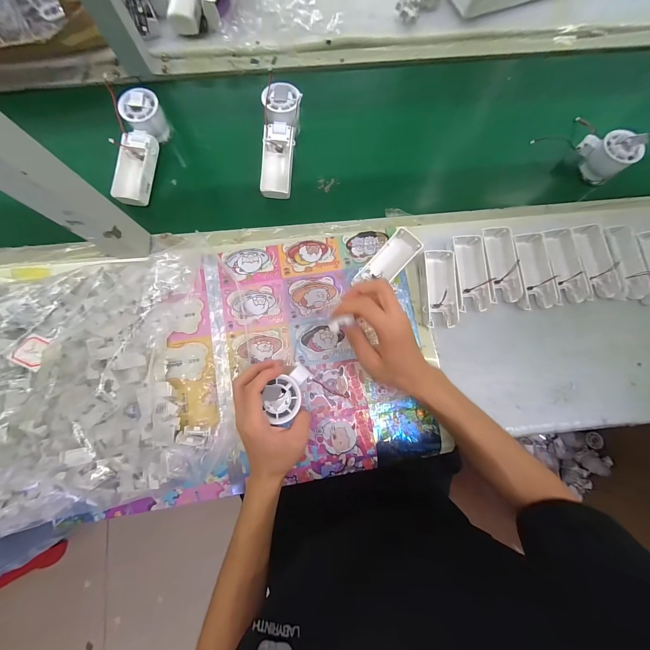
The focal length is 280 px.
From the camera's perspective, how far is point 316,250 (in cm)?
41.4

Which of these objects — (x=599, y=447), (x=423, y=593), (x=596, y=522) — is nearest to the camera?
(x=596, y=522)

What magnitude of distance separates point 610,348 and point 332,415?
1.337 feet

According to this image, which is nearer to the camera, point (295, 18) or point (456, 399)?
point (456, 399)

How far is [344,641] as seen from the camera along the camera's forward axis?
40.7 centimetres

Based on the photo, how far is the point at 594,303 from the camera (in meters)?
0.400

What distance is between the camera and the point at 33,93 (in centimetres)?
46.7

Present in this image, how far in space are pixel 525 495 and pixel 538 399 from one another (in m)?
0.143

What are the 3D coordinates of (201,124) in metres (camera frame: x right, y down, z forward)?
(-0.240, -0.390, 0.536)

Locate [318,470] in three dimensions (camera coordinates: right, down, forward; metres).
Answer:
(-0.009, 0.200, 0.377)

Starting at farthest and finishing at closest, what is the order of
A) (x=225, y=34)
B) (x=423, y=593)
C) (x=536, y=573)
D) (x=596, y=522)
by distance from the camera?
(x=225, y=34)
(x=423, y=593)
(x=536, y=573)
(x=596, y=522)

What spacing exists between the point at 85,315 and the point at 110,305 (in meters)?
0.037

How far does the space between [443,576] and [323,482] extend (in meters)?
0.225

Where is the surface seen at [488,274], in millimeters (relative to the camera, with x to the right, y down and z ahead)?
(230, -71, 389)

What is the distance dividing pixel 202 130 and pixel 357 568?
2.772 ft

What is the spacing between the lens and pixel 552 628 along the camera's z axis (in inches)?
12.67

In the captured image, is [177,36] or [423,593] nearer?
[423,593]

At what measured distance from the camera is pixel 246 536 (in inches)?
12.24

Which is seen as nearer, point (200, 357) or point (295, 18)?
point (200, 357)

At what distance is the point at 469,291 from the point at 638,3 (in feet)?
3.005

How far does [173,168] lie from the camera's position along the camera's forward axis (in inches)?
19.74

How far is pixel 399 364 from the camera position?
11.40 inches

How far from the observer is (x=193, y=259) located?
1.267ft
